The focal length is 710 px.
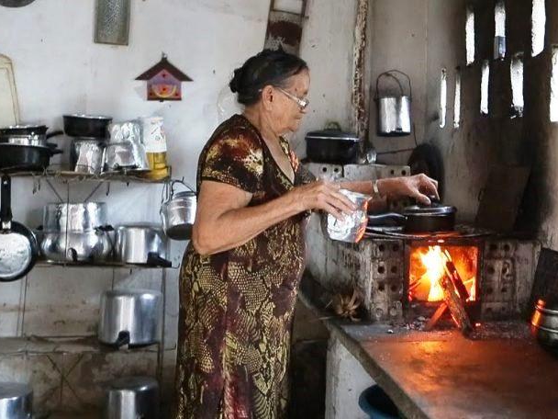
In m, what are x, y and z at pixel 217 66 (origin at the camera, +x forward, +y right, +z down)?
(4.13, -0.35, -0.82)

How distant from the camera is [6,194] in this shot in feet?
11.9

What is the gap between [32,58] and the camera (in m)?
4.00

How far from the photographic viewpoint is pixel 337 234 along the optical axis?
8.08 ft

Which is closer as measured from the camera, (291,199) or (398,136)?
(291,199)

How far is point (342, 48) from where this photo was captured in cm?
423

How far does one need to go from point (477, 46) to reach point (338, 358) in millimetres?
1752

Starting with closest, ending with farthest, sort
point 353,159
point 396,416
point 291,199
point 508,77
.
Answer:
point 291,199
point 396,416
point 508,77
point 353,159

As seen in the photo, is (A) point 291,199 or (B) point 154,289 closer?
(A) point 291,199

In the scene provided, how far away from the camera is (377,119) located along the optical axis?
14.0ft

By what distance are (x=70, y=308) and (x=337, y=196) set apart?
2.55 metres

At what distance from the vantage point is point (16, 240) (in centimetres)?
368

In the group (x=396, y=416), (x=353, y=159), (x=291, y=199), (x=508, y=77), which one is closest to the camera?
(x=291, y=199)

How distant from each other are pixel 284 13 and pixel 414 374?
8.52ft

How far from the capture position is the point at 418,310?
116 inches

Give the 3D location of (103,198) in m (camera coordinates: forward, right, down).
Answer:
(4.14, -1.01, -0.06)

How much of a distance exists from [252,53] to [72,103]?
3.50ft

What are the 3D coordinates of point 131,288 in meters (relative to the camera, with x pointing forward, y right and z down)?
(4.21, -0.86, 0.46)

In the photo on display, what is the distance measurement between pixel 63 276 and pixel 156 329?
27.6 inches

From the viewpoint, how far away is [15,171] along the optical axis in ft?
12.0

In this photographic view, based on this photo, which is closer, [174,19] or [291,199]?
[291,199]

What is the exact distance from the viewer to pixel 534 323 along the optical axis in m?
2.41

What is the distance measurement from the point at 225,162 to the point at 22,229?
193 cm
